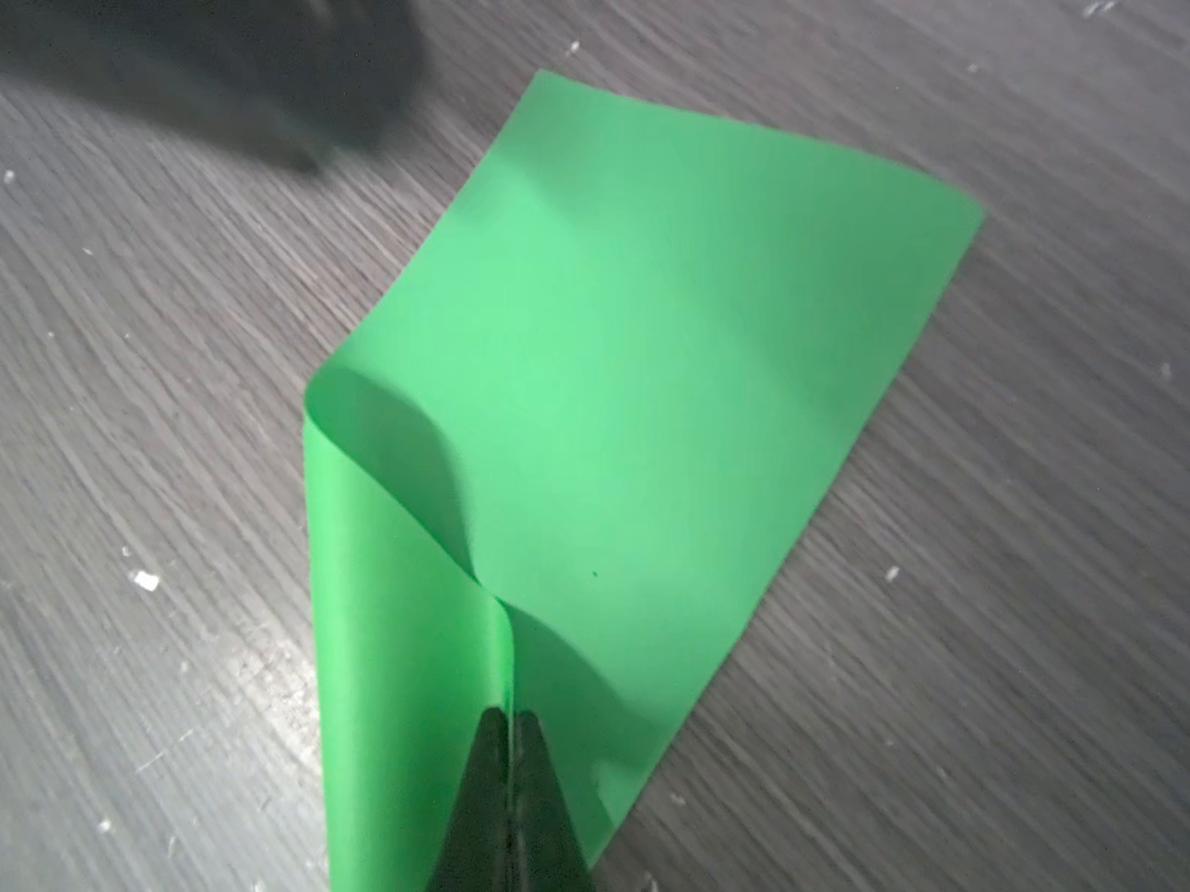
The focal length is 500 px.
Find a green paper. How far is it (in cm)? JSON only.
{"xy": [588, 410], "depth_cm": 10.5}
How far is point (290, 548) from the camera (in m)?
0.11
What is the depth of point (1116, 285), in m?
0.10
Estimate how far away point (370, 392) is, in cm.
11.2
